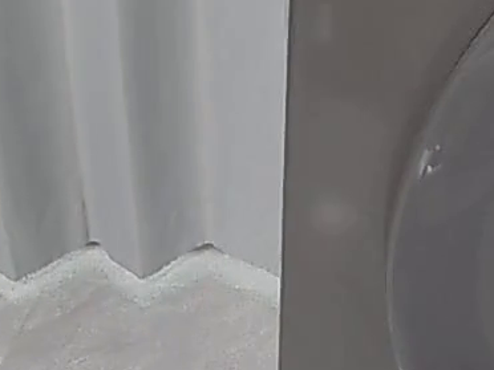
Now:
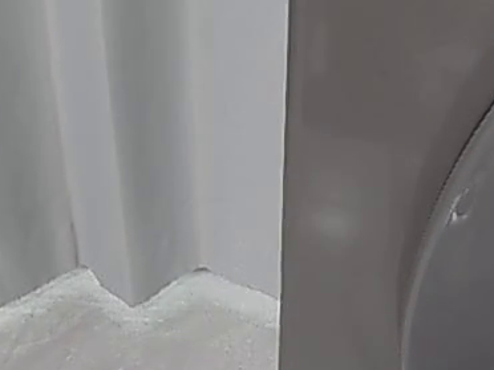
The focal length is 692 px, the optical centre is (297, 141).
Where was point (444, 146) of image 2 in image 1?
[421, 98]
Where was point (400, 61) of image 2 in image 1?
[383, 25]
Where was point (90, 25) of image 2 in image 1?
[104, 15]
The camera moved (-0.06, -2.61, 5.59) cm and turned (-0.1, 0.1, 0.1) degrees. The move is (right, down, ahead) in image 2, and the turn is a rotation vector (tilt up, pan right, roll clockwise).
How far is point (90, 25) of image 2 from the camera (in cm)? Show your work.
In image 1: (104, 15)
Lens distortion: too large to triangulate
Depth ≈ 85.1 cm
